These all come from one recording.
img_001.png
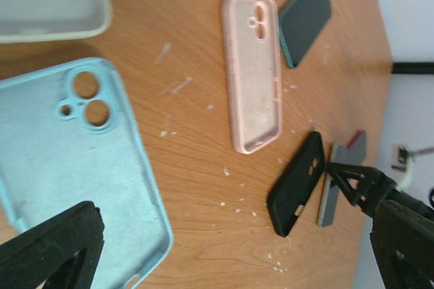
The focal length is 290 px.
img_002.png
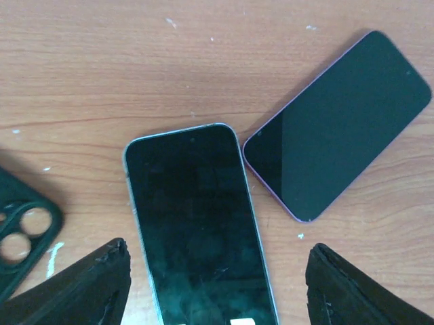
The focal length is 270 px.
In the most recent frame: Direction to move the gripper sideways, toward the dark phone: right.
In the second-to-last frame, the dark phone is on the right.
